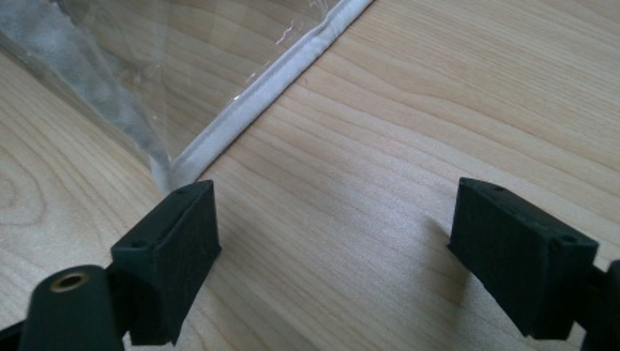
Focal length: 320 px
* **less depth (pixel (513, 148) vs pixel (206, 218)):** pixel (206, 218)
* **estimated depth of pixel (193, 155):** 11.9 cm
* **pixel (69, 236) distance to camera:** 10.5 cm
* **pixel (262, 268) distance from lens:** 10.1 cm
* **camera depth of pixel (530, 243):** 6.3 cm
* **pixel (350, 79) z distance from camera:** 14.1 cm
* **real distance pixel (513, 148) to pixel (193, 155):** 12.3 cm
